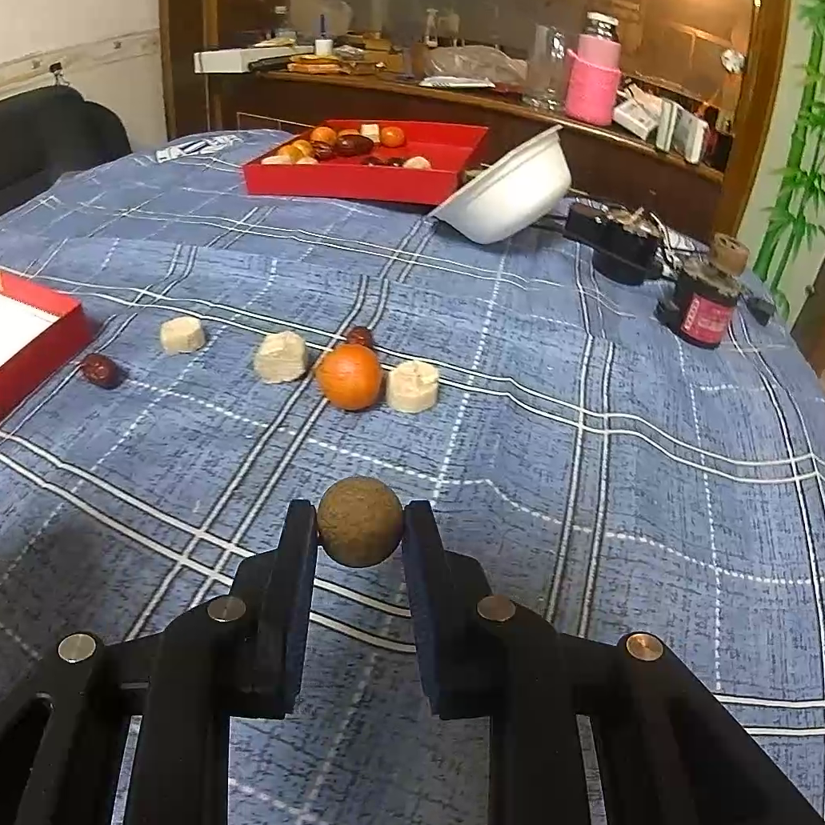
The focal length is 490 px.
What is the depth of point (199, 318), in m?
0.315
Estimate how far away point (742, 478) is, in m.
0.223
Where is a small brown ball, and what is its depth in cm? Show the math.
Position in the image: (361, 522)
Edge pixels: (360, 476), (360, 569)
Apparent size = 569 - 476 = 93 px
Actual size ≈ 2.2 cm
Depth = focal length · actual size / apparent size = 490 · 2.2 / 93 = 11.6 cm
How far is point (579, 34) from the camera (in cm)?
54.0
